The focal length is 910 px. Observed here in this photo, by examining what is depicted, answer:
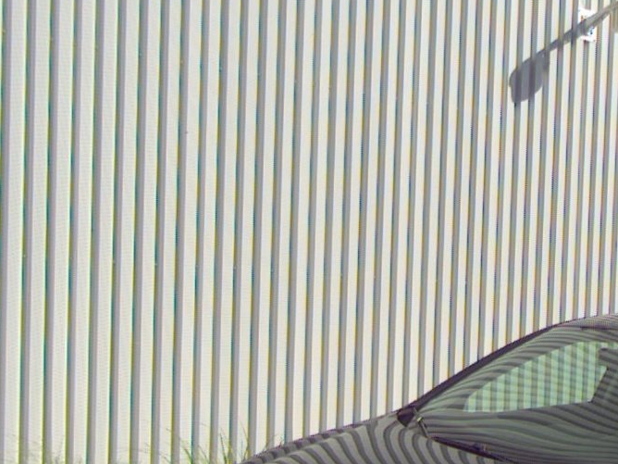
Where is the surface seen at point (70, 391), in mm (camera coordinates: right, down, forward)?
(-1623, 1054, 6292)

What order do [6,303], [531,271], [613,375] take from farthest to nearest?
[531,271]
[6,303]
[613,375]

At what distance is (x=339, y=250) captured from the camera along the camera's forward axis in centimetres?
722

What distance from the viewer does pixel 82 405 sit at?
6.38m

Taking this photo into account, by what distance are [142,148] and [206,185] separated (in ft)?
1.72

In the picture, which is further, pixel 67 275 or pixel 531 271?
pixel 531 271

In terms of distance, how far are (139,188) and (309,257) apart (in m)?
1.40

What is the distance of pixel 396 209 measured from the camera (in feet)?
24.4

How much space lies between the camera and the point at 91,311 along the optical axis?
6.42m

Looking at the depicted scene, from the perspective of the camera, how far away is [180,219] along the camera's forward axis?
22.0 feet

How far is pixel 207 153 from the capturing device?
6855mm

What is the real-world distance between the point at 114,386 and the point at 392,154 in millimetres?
2849

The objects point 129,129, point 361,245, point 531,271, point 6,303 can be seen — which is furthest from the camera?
point 531,271

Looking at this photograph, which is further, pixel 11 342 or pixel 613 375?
pixel 11 342

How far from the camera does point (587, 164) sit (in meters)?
8.34

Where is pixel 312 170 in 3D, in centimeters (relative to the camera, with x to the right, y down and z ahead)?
(4, -44, 715)

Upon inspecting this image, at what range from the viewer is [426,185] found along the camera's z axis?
7.61 m

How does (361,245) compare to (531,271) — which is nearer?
(361,245)

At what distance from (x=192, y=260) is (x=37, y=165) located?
1205 mm

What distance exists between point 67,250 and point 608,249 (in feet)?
16.1

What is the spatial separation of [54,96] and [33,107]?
0.15m

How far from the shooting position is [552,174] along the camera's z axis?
8.14m

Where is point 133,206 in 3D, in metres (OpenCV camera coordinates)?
(-1.22, -0.16, 6.57)
